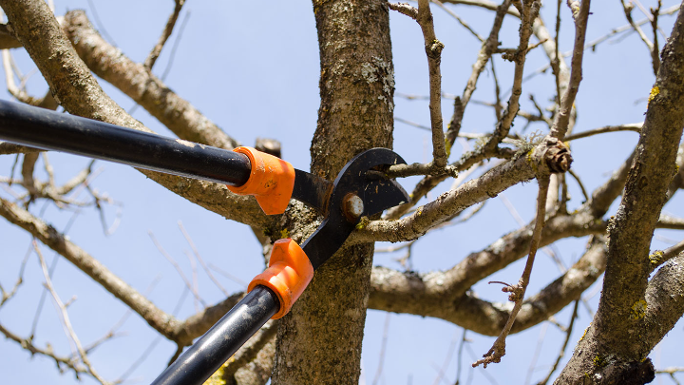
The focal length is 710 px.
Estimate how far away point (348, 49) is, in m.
0.65
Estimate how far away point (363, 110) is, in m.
0.63
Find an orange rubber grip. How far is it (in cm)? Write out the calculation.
Pixel: (285, 274)
Endpoints: (276, 318), (292, 240)
Span in the image = √((292 − 276)² + (318 − 240)²) = 80 px
True span ≈ 5.9 cm
Distance = focal length × true span / span in the image = 710 × 5.9 / 80 = 52.4 cm
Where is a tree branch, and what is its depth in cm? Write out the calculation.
Pixel: (470, 193)
Endpoints: (354, 242), (565, 149)
Span in the image = √((565 − 354)² + (242 − 149)²) = 231 px
True span ≈ 15.2 cm
Distance = focal length × true span / span in the image = 710 × 15.2 / 231 = 46.7 cm
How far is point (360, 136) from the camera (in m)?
0.62
